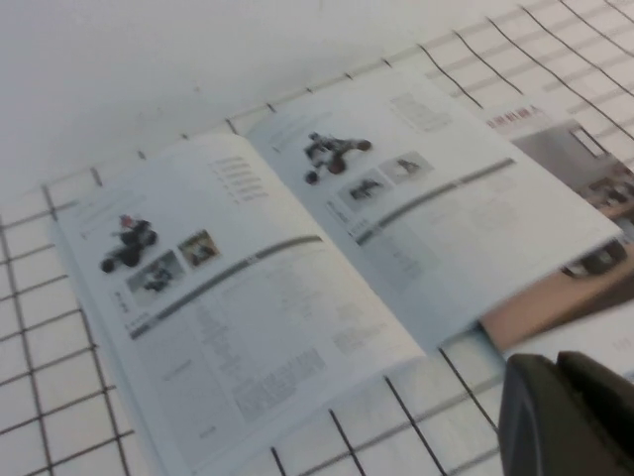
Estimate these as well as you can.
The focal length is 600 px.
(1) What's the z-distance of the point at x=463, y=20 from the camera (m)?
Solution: Somewhere near 0.697 meters.
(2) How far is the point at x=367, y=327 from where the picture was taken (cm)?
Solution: Looks like 45.4 centimeters.
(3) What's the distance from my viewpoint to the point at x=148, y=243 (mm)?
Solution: Its depth is about 525 millimeters.
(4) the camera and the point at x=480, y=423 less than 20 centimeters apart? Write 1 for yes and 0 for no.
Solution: 0
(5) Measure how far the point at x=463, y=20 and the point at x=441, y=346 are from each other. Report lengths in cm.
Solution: My estimate is 41.4 centimeters.
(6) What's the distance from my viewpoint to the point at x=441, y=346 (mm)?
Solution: Depth: 473 millimeters.
